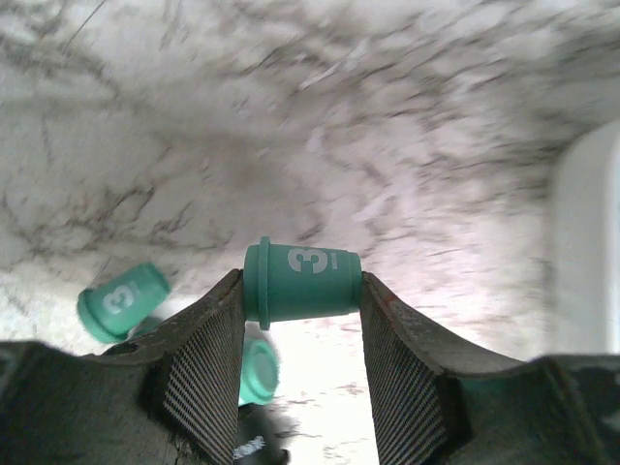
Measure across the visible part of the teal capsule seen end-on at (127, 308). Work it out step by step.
Physical size ≈ 2.8 cm
Opposite edges: (114, 279), (135, 325)
Apparent size = √((135 - 114)² + (325 - 279)²) = 51 px
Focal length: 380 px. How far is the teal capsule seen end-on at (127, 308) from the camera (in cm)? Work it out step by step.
Distance = focal length × physical size / apparent size = 380 × 2.8 / 51 = 20.9 cm
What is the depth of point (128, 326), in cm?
20.7
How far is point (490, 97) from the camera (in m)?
0.22
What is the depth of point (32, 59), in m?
0.23
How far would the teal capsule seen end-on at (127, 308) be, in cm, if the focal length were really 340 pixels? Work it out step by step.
Distance = focal length × physical size / apparent size = 340 × 2.8 / 51 = 18.7 cm
